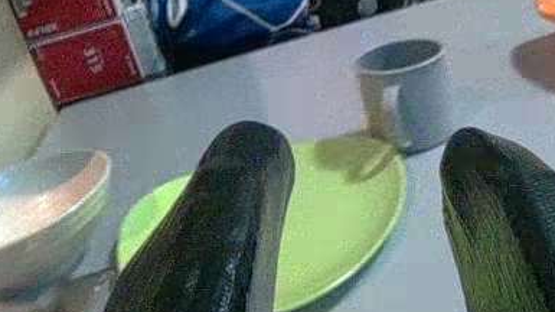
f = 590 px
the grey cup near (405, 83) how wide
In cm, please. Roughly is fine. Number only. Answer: 7
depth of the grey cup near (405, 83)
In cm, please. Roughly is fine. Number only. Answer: 47
